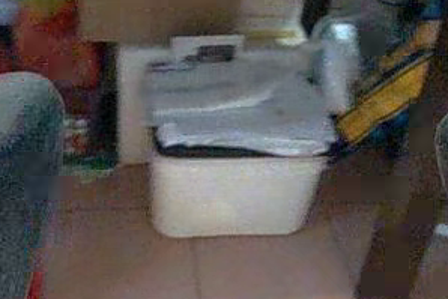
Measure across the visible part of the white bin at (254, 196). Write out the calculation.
Physical size ≈ 29.1 cm
Opposite edges: (152, 192), (313, 199)
Apparent size = sqrt((313 - 152)^2 + (199 - 192)^2) = 161 px
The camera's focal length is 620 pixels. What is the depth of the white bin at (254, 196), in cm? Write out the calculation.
Depth = focal length * physical size / apparent size = 620 * 29.1 / 161 = 112.1 cm
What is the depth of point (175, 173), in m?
1.04
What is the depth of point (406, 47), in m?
1.09
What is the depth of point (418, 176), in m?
0.84
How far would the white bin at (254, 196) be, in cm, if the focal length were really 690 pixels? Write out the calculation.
Depth = focal length * physical size / apparent size = 690 * 29.1 / 161 = 124.7 cm
